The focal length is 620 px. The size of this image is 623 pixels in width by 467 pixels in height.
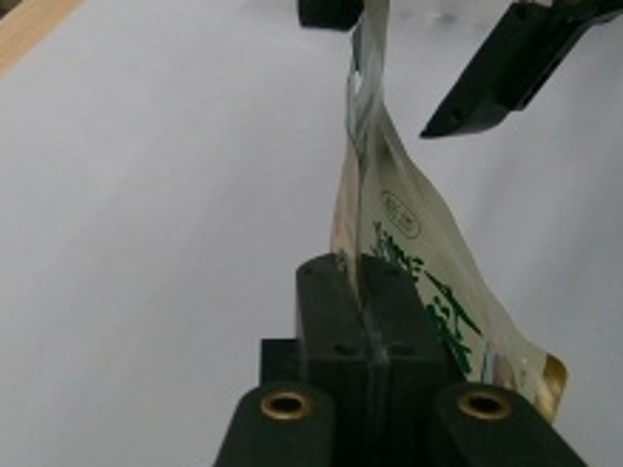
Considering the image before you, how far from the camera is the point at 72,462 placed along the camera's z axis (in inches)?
9.64

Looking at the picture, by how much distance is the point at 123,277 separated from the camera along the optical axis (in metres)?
0.300

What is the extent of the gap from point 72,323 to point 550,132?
25.6 centimetres

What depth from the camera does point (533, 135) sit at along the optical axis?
325 millimetres

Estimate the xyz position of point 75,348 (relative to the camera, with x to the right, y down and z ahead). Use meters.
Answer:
(-0.109, 0.053, 0.278)

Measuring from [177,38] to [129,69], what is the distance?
4.0cm

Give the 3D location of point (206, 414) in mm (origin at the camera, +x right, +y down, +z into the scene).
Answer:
(-44, 75, 252)

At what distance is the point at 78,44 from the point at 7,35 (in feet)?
0.332

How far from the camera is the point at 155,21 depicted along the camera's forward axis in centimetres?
43.3

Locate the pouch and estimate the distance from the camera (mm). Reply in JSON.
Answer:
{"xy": [405, 234], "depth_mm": 144}

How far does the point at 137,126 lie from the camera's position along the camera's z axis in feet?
1.206

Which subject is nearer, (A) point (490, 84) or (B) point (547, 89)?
(A) point (490, 84)

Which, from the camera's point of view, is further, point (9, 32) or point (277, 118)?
point (9, 32)

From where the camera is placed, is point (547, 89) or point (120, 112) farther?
point (120, 112)

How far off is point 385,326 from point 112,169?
0.291 meters

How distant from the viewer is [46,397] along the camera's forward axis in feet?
0.870

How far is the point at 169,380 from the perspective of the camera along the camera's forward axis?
26.3cm

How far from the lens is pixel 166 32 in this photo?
1.388 feet
